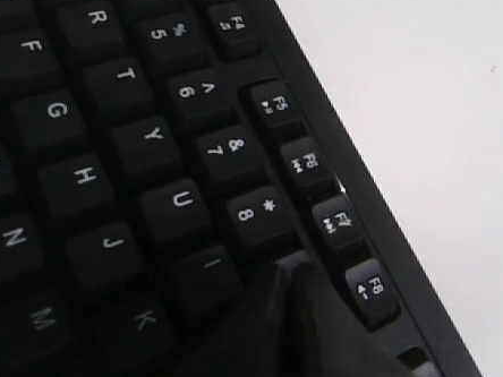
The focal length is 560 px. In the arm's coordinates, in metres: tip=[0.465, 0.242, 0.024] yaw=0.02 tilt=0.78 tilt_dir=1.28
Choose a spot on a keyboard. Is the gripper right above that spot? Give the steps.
Keyboard: at (135, 143)
Spot straight below the gripper: (269, 340)
Error right in the picture ~ -0.035 m
Error up in the picture ~ 0.047 m
Picture right, in the arm's axes = (cos(yaw), sin(yaw)) = (cos(0.02), sin(0.02)) = (1.000, 0.020)
Picture up, in the arm's axes = (-sin(yaw), cos(yaw)) = (-0.020, 1.000)
Move = error right * picture right + error up * picture up = -0.035 * (1.000, 0.020) + 0.047 * (-0.020, 1.000) = (-0.036, 0.046) m
Goal = tip + move = (0.465, 0.242) + (-0.036, 0.046) = (0.429, 0.288) m
Length of the move = sqrt((-0.036)**2 + 0.046**2) = 0.058 m
Lined up (within 0.02 m)? 0.058 >= 0.02, so no
